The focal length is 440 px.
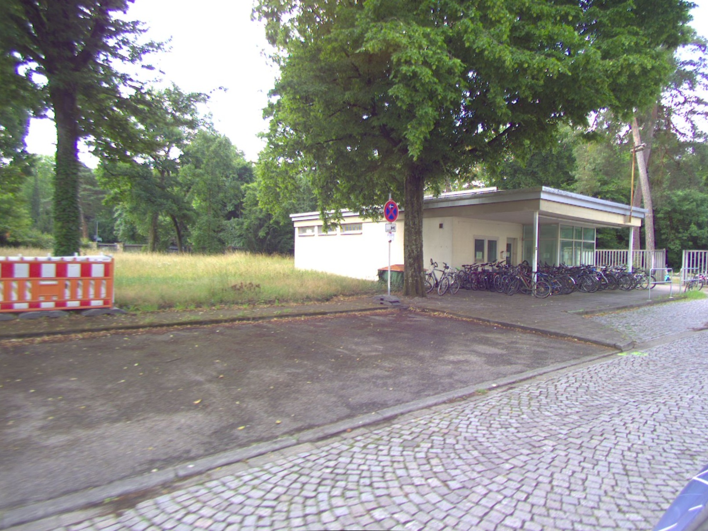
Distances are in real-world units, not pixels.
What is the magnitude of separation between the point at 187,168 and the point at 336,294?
3604 cm

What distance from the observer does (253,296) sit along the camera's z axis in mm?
11372

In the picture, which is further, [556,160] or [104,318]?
[556,160]

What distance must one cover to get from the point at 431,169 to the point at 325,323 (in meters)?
6.81

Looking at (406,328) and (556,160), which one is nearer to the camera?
(406,328)

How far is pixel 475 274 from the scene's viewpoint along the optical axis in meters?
18.2

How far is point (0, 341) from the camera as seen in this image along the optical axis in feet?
21.7

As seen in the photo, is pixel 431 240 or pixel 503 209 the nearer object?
pixel 503 209

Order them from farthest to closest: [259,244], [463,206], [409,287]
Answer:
[259,244], [463,206], [409,287]

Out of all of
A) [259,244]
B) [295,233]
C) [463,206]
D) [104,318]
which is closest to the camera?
[104,318]

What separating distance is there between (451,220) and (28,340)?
15.5 metres

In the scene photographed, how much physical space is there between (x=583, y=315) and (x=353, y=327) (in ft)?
23.7

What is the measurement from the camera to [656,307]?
14.7 meters

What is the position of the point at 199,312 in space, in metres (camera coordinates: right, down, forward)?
(-3.31, 0.97, 9.42)

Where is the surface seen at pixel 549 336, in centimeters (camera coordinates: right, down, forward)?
(385, 136, 867)

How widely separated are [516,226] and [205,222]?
1275 inches

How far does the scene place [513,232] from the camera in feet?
70.7

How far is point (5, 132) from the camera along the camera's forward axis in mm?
10944

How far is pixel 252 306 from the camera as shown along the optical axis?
10641 millimetres

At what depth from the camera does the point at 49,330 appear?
23.6 ft

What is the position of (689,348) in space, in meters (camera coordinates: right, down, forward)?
(6.26, 1.48, 8.20)

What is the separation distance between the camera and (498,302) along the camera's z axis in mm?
13096

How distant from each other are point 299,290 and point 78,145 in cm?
610
